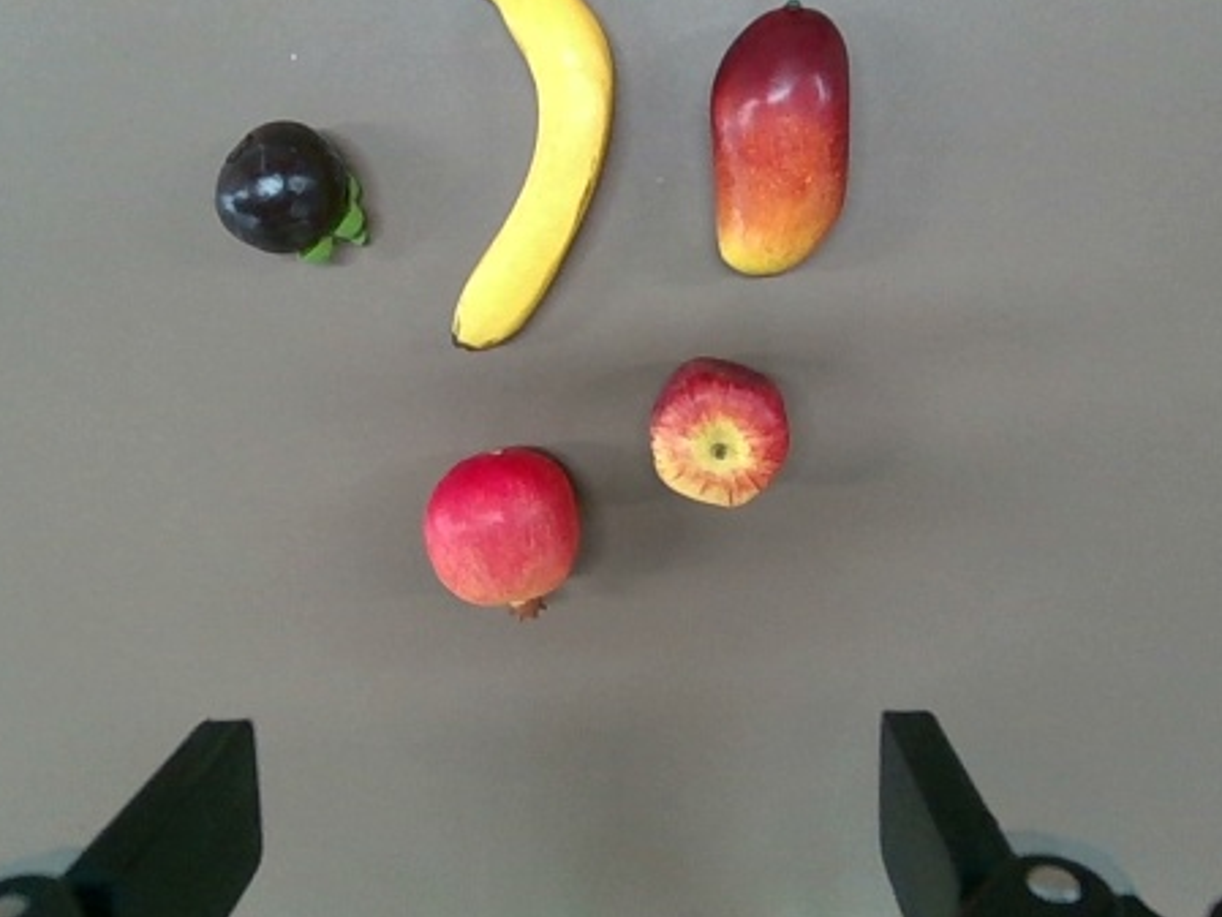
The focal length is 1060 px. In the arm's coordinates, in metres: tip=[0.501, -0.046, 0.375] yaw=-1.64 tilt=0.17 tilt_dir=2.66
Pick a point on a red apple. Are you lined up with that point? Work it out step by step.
Red apple: at (722, 431)
Where the gripper would land: (672, 282)
Error right in the image ≈ 0.025 m
Error up in the image ≈ -0.060 m
Image right, in the arm's axes = (cos(yaw), sin(yaw)) = (cos(-1.64), sin(-1.64)) = (-0.069, -0.998)
Image up, in the arm's axes = (-sin(yaw), cos(yaw)) = (0.998, -0.069)
Move = error right · image right + error up · image up = 0.025 · (-0.069, -0.998) + (-0.060) · (0.998, -0.069) = (-0.062, -0.021) m
Goal = tip + move = (0.501, -0.046) + (-0.062, -0.021) = (0.439, -0.067) m
Distance to move = √((-0.062)² + (-0.021)²) = 0.065 m
Lined up (within 0.02 m)? 0.065 ≥ 0.02, so no
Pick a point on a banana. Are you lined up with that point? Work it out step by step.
Banana: at (564, 44)
Where the gripper would land: (672, 282)
Error right in the image ≈ -0.046 m
Error up in the image ≈ 0.116 m
Image right, in the arm's axes = (cos(yaw), sin(yaw)) = (cos(-1.64), sin(-1.64)) = (-0.069, -0.998)
Image up, in the arm's axes = (-sin(yaw), cos(yaw)) = (0.998, -0.069)
Move = error right · image right + error up · image up = -0.046 · (-0.069, -0.998) + 0.116 · (0.998, -0.069) = (0.119, 0.038) m
Goal = tip + move = (0.501, -0.046) + (0.119, 0.038) = (0.620, -0.008) m
Distance to move = √(0.119² + 0.038²) = 0.125 m
Lined up (within 0.02 m)? 0.125 ≥ 0.02, so no
